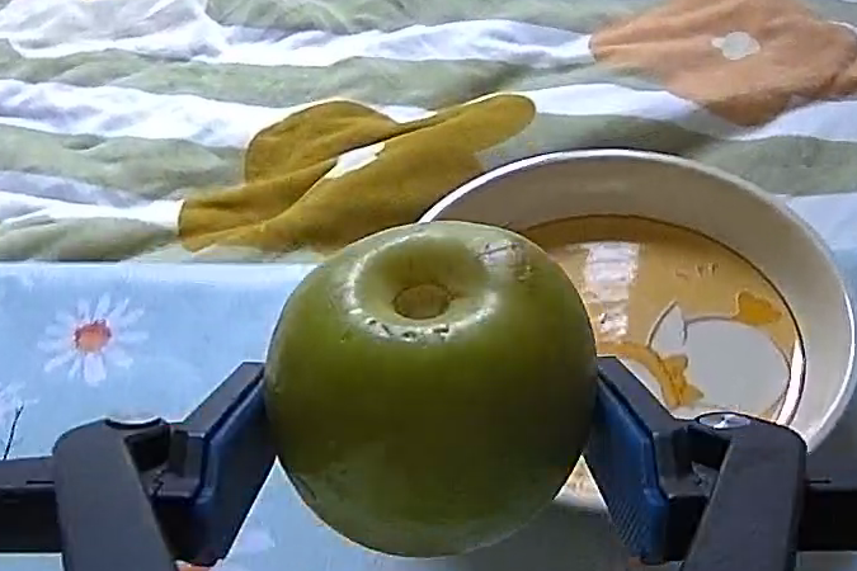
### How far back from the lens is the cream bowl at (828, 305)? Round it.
The distance from the camera to the cream bowl at (828, 305) is 38cm.

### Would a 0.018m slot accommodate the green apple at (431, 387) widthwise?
No.

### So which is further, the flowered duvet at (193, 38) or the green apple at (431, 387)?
Of the flowered duvet at (193, 38) and the green apple at (431, 387), the one sitting further away is the flowered duvet.

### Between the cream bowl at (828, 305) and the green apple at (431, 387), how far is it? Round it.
The real-world distance between the green apple at (431, 387) and the cream bowl at (828, 305) is approximately 32cm.

